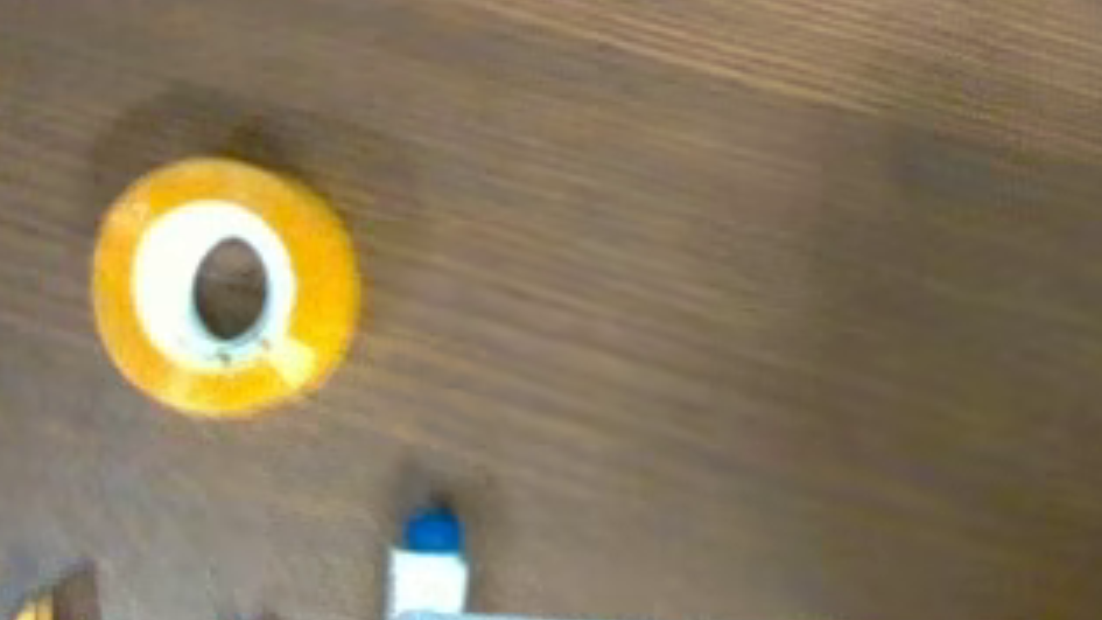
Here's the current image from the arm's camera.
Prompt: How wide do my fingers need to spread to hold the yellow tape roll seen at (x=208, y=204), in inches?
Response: 2.2 inches.

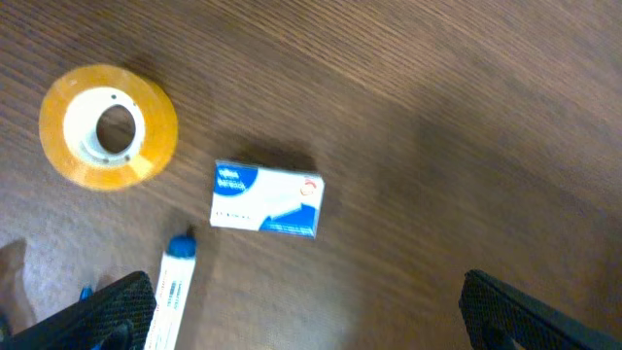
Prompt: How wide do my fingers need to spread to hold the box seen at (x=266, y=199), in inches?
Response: 1.2 inches.

